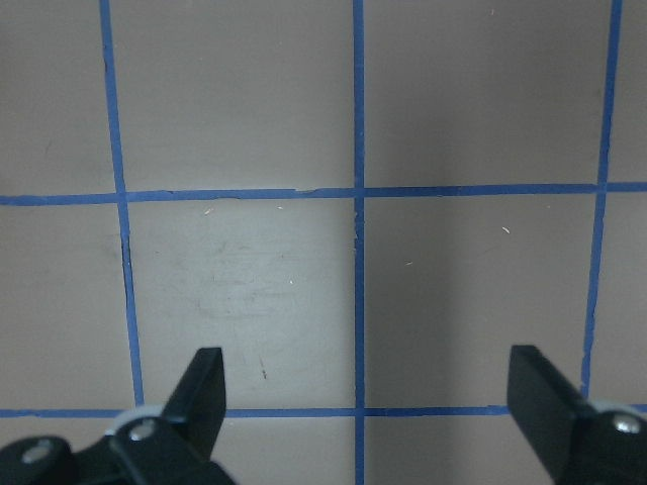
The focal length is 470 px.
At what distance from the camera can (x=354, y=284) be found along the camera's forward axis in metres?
0.491

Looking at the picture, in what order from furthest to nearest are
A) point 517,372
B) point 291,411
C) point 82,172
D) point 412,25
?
1. point 291,411
2. point 82,172
3. point 412,25
4. point 517,372

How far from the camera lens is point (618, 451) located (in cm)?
9.1

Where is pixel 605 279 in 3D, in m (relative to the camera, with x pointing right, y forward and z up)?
(0.281, 0.486, -0.039)

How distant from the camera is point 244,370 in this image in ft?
1.670

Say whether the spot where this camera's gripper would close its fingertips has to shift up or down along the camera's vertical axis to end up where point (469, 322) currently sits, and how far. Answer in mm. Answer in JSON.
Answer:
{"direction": "down", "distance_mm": 47}

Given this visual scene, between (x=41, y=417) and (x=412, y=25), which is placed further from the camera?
(x=41, y=417)

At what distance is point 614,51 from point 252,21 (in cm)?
34.5

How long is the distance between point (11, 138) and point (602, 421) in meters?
0.547

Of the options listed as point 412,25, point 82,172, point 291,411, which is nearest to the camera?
point 412,25

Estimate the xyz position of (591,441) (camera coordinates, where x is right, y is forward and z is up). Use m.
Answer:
(0.053, 0.096, -0.041)

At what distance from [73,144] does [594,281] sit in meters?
0.547

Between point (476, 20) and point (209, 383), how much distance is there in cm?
43.6

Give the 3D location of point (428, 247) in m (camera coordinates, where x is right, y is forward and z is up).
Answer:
(0.098, 0.483, -0.006)

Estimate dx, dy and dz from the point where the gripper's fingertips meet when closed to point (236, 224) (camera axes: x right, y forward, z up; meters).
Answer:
(-0.109, 0.323, 0.055)

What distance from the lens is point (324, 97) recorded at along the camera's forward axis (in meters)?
0.459

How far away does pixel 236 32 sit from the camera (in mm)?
450

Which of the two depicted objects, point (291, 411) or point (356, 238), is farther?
point (291, 411)

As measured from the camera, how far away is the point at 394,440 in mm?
520

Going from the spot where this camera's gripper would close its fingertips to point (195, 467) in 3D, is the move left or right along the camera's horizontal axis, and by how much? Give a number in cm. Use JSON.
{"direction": "left", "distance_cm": 3.5}

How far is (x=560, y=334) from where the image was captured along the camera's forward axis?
1.629ft

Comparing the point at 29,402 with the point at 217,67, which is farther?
the point at 29,402

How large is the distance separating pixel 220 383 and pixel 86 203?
41.3 centimetres

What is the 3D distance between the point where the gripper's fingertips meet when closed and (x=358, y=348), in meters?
0.352

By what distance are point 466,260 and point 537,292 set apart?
8.2 centimetres

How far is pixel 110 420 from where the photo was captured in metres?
0.522

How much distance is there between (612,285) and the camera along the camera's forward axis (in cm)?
48.7
